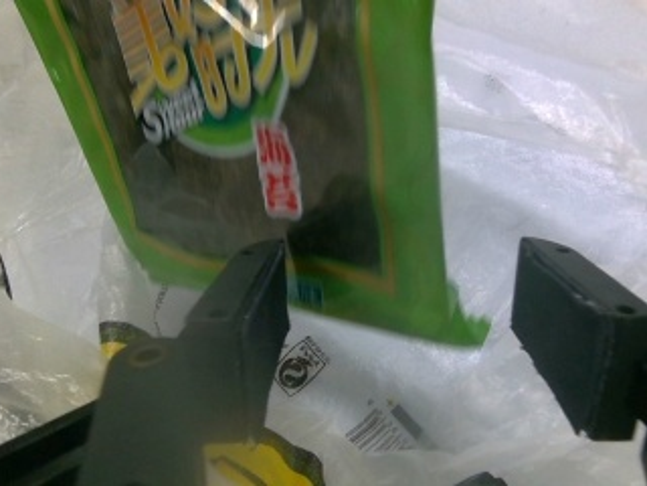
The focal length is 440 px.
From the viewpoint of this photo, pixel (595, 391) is 69 mm away.
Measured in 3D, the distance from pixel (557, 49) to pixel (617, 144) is 73 mm.
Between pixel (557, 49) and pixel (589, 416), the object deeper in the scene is pixel (557, 49).
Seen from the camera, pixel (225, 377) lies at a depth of 67 mm.
